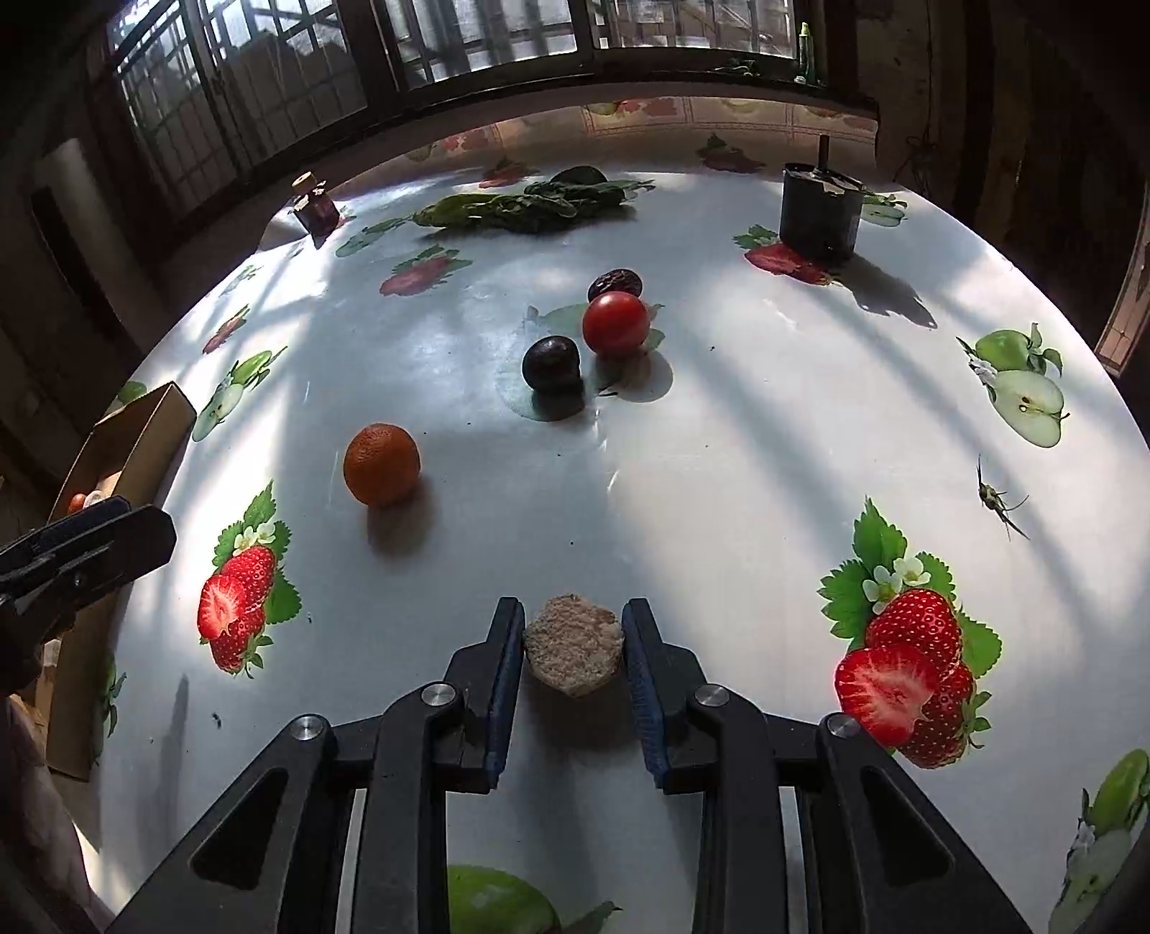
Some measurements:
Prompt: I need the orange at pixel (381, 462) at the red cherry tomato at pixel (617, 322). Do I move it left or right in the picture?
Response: right

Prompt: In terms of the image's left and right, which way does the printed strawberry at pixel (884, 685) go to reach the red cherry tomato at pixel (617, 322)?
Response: left

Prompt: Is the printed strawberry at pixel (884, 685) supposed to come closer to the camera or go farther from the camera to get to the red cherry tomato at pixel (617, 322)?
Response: farther

